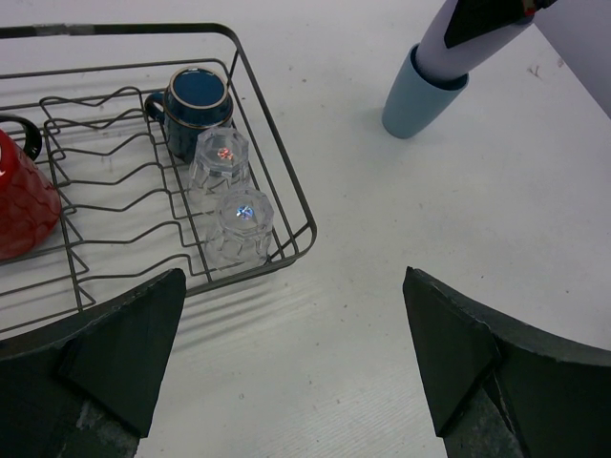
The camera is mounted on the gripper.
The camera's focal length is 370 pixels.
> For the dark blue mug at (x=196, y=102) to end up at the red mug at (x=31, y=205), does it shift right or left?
Left.
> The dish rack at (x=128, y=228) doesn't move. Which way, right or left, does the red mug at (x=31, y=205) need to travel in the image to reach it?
Right.
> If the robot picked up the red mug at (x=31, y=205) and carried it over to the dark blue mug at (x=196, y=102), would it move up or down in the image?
Up.
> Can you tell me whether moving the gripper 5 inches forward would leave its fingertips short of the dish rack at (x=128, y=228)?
Yes.
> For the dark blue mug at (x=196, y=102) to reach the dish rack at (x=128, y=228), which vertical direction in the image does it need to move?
Down.
